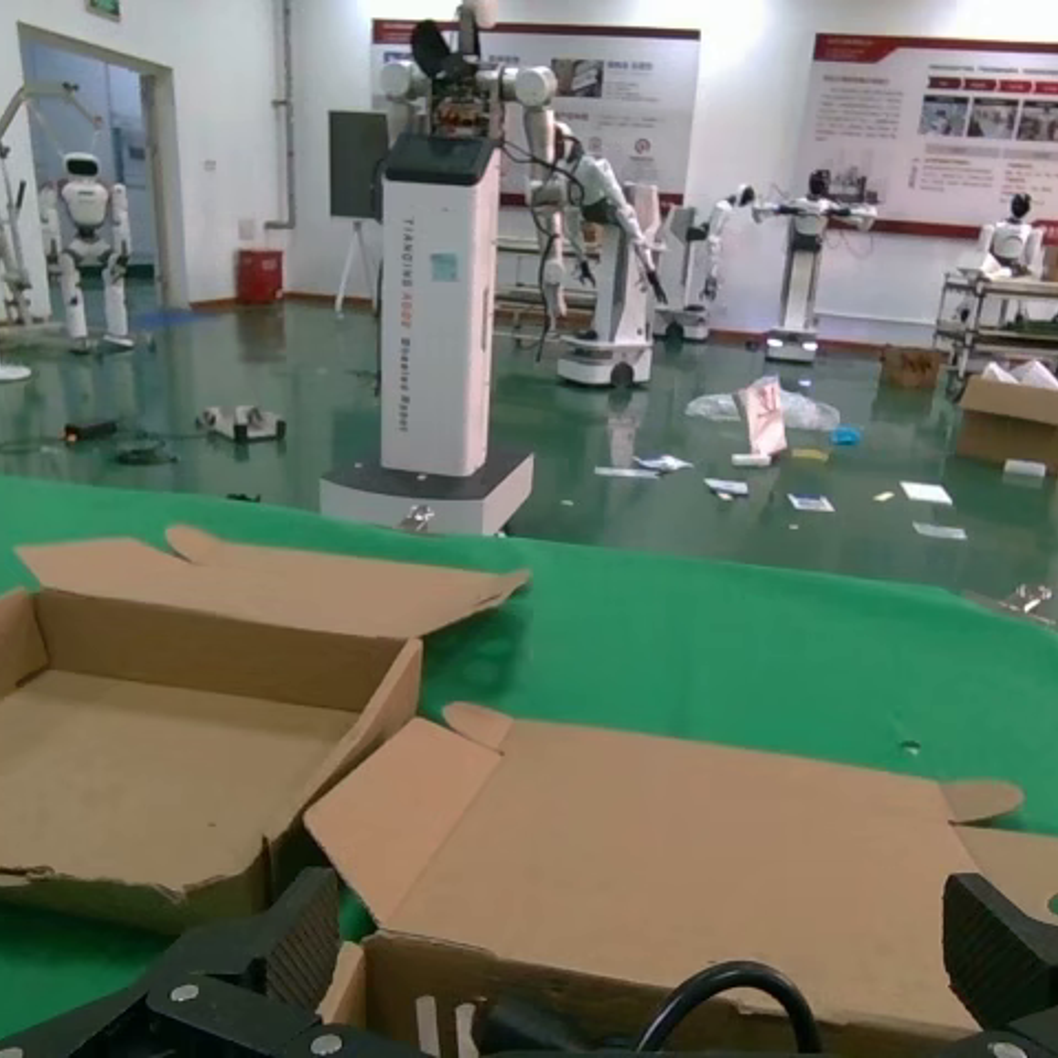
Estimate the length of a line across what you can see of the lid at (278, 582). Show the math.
Real size ≈ 30.7 cm
Opposite edges: (18, 549), (482, 609)
Apparent size = sqrt((482 - 18)^2 + (609 - 549)^2) = 468 px
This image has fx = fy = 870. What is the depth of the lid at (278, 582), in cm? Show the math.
Distance from the camera = focal length * real size / apparent size = 870 * 30.7 / 468 = 57.1 cm
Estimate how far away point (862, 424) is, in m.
5.079
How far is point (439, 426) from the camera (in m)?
2.664
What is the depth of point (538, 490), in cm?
356.4
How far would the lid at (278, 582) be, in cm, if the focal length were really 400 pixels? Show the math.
Distance from the camera = focal length * real size / apparent size = 400 * 30.7 / 468 = 26.2 cm
